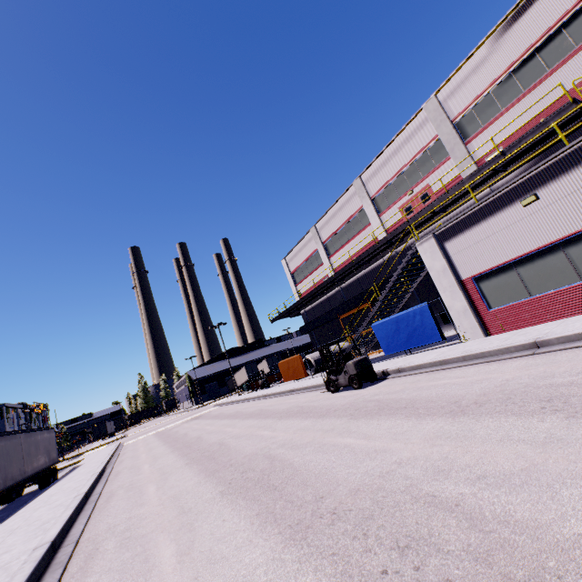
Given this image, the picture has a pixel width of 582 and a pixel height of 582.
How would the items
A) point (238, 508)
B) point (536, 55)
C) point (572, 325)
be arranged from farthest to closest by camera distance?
point (536, 55), point (572, 325), point (238, 508)

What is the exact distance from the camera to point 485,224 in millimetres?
11469

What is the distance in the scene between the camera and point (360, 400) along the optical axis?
9.94 m

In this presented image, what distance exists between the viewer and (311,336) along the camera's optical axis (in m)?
37.2

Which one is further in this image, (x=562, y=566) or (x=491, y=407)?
(x=491, y=407)

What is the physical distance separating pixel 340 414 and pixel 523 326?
7.93 meters

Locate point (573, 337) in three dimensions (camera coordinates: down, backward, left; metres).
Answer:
(1.16, -7.24, -7.02)

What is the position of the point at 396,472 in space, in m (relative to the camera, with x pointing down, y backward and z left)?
(2.65, -4.26, -1.55)

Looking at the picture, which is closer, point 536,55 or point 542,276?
point 542,276

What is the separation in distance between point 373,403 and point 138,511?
21.9 feet

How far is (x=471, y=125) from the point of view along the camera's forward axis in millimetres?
18344

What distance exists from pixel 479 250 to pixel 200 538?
12.9 meters

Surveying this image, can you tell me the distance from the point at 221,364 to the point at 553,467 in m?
71.4

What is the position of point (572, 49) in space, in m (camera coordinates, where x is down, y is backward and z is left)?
(-11.77, -14.19, -13.72)

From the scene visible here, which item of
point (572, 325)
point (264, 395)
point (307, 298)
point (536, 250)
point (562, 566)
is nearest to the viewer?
point (562, 566)

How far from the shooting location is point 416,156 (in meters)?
21.5

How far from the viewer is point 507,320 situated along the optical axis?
1142cm

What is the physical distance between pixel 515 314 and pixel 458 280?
7.88 ft

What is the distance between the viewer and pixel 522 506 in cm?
277

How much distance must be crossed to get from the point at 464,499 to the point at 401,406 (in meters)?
4.44

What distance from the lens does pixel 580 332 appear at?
711 centimetres

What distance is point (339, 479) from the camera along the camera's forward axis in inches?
185

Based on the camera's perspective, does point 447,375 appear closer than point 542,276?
Yes
